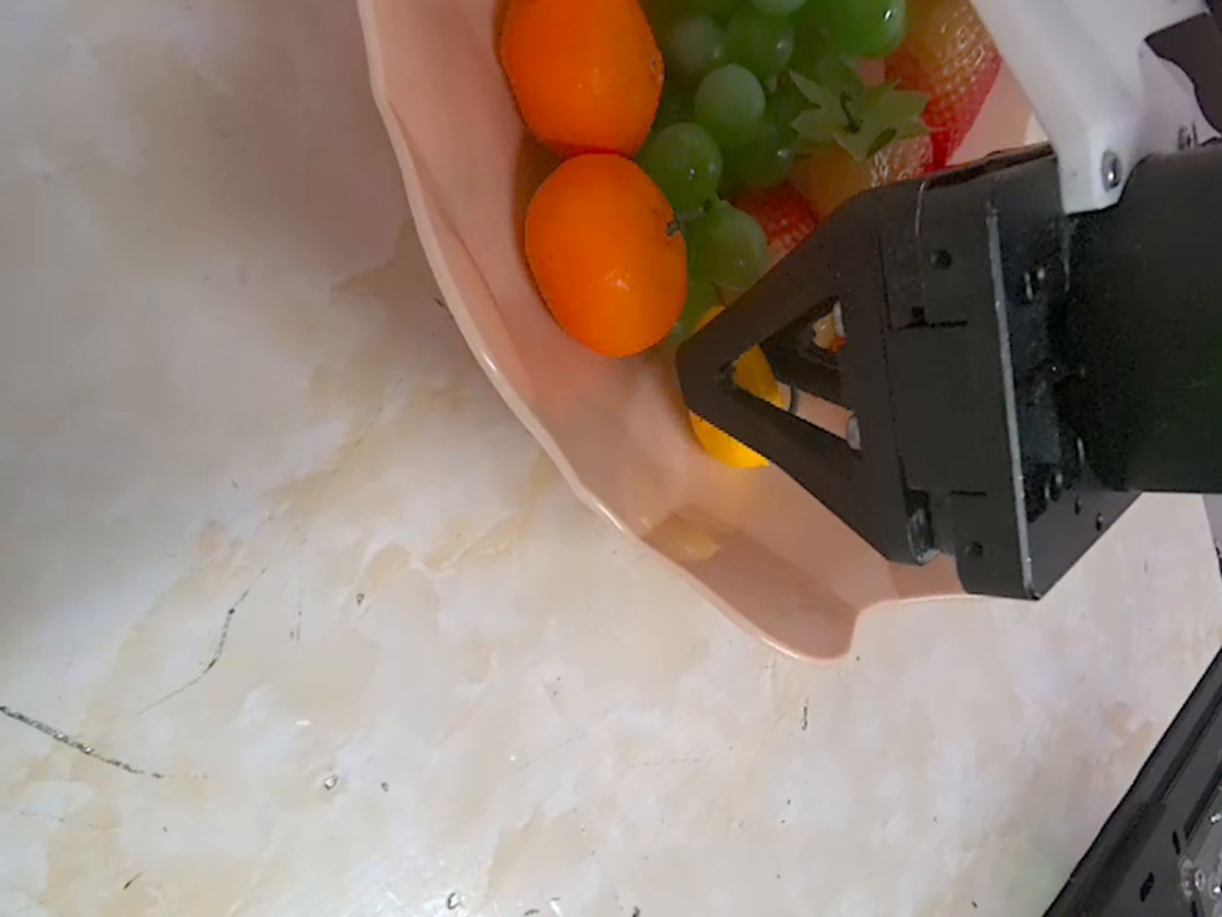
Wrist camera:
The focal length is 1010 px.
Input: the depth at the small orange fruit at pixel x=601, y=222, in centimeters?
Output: 22.4 centimeters
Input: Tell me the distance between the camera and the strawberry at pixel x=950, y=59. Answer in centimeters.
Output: 27.9 centimeters
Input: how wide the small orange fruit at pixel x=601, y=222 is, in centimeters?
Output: 3.5 centimeters
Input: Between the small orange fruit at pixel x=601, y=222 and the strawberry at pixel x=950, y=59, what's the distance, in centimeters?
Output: 12.2 centimeters
